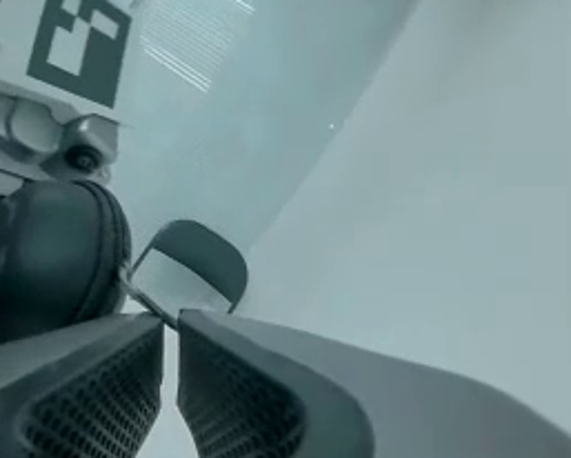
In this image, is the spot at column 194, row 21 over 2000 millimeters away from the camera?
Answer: no
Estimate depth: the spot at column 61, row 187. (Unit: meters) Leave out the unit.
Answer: 0.100
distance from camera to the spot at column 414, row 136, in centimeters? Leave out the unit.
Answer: 143.4
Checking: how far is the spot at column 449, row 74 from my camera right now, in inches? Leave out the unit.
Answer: 57.0
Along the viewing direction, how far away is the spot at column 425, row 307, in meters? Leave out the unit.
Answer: 0.819
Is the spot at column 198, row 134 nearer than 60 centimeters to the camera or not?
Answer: no
